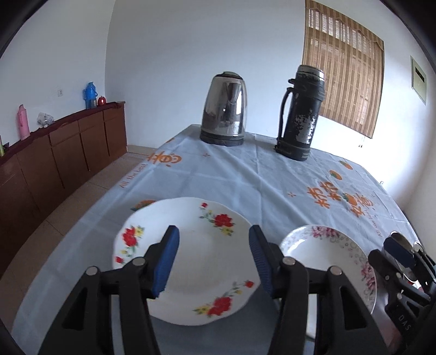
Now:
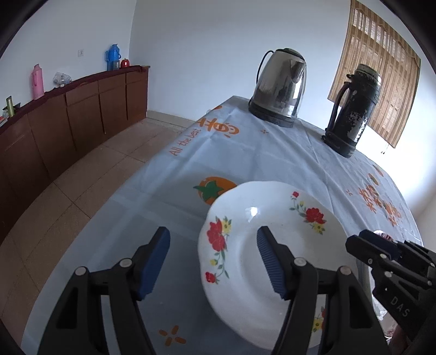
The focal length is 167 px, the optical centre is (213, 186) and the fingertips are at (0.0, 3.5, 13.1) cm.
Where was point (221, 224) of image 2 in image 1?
[134, 229]
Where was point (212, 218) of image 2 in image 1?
[127, 226]
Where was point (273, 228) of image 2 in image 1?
[183, 233]
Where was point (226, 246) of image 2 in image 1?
[137, 244]
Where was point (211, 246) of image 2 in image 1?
[124, 242]
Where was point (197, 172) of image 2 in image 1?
[135, 198]
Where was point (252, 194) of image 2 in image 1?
[163, 209]
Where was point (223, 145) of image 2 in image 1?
[161, 174]
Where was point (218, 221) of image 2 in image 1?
[133, 228]
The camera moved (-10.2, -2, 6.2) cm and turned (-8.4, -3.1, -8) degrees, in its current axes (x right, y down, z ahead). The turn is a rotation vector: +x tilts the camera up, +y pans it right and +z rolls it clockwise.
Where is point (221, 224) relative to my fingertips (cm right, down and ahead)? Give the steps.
Same point in image 1: (134, 229)
Lens distortion: too large to triangulate
Estimated depth ≈ 14.2 cm
Right of the camera = (x - centre x) · depth / focal length = (221 - 213) · 14.2 / 167 = 0.7 cm
Down from the camera = (y - centre y) · depth / focal length = (224 - 186) · 14.2 / 167 = 3.2 cm
From the fingertips = (right, down, depth) - fingertips = (0.7, 3.2, 14.2) - (0.0, 3.5, 13.1) = (0.7, -0.3, 1.1) cm
Is that point where the fingertips would close? maybe
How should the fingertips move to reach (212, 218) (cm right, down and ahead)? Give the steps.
Same point in image 1: (127, 226)
Lens distortion: too large to triangulate
Estimated depth ≈ 13.8 cm
Right of the camera = (x - centre x) · depth / focal length = (212 - 213) · 13.8 / 167 = -0.1 cm
Down from the camera = (y - centre y) · depth / focal length = (218 - 186) · 13.8 / 167 = 2.6 cm
From the fingertips = (right, down, depth) - fingertips = (-0.1, 2.6, 13.8) - (0.0, 3.5, 13.1) = (-0.1, -0.9, 0.7) cm
Is that point where the fingertips would close? maybe
